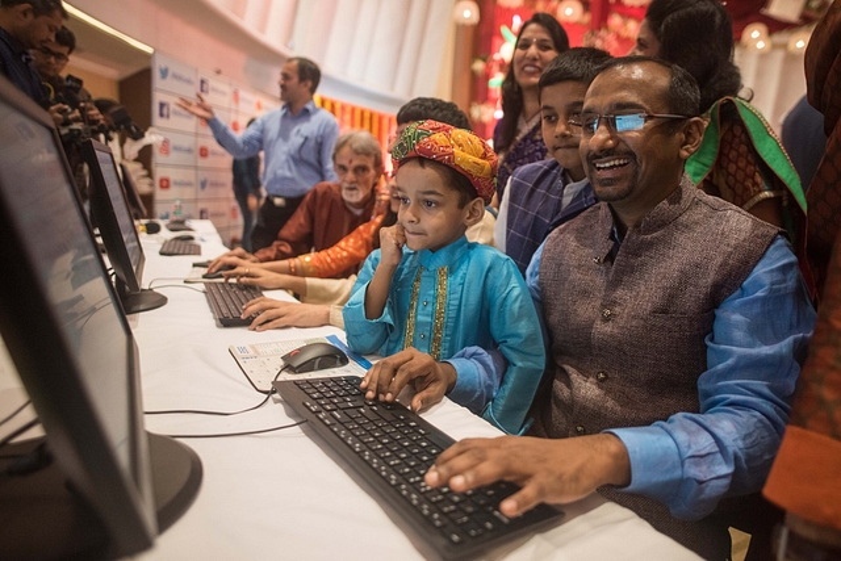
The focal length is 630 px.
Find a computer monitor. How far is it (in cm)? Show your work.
Location: (117, 229)
Edges: (91, 141), (142, 310)
Size in the image = sqrt((142 - 91)^2 + (310 - 141)^2) = 177 px
Actual size: about 32.2 cm
Distance = focal length * actual size / size in the image = 630 * 32.2 / 177 = 114.6 cm
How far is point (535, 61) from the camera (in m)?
1.849
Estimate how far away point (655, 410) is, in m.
0.940
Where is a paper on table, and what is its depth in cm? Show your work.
Location: (272, 361)
Edges: (237, 361), (368, 361)
Size in the image = 368 - 237 = 131 px
Actual size: about 21.1 cm
Distance = focal length * actual size / size in the image = 630 * 21.1 / 131 = 101.5 cm
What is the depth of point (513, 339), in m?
1.055
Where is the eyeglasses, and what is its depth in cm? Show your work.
Location: (615, 121)
Edges: (569, 124), (687, 117)
Size in the image = sqrt((687 - 569)^2 + (124 - 117)^2) = 118 px
Actual size: about 17.9 cm
Distance = focal length * actual size / size in the image = 630 * 17.9 / 118 = 95.6 cm
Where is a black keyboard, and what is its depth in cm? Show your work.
Location: (230, 302)
Edges: (205, 289), (255, 314)
Size in the image = sqrt((255 - 205)^2 + (314 - 289)^2) = 56 px
Actual size: about 12.0 cm
Distance = focal length * actual size / size in the image = 630 * 12.0 / 56 = 135.0 cm
